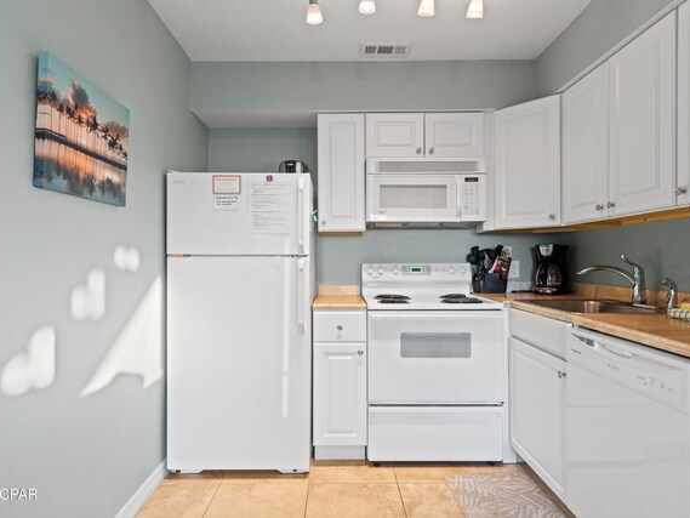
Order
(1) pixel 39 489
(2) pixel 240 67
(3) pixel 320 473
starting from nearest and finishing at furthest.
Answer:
(1) pixel 39 489 < (3) pixel 320 473 < (2) pixel 240 67

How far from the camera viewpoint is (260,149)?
3143 millimetres

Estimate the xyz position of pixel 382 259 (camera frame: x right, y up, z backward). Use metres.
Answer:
(0.27, 0.00, -3.10)

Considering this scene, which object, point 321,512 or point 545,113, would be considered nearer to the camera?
point 321,512

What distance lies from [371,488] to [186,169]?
2.14 metres

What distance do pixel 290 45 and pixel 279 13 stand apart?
12.6 inches

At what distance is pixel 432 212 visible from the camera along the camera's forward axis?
2.78 m

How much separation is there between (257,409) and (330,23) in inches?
84.5

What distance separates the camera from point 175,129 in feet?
8.20

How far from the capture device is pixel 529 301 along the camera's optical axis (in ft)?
7.84

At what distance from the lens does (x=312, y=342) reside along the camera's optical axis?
95.4 inches

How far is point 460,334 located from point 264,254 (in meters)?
1.19

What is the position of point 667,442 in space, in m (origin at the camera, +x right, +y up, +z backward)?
(0.94, -0.54, -1.26)

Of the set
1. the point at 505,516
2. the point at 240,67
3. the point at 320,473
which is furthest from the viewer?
the point at 240,67

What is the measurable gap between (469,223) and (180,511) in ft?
7.78

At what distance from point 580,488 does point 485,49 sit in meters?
2.42

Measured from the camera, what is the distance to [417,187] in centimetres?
278

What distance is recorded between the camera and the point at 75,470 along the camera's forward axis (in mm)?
1520

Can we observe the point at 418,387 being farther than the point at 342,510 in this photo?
Yes

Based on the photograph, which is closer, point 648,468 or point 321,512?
point 648,468

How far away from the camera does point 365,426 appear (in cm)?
241

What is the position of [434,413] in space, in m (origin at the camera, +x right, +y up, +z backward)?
(0.50, -0.87, -2.41)

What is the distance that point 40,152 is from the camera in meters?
1.29
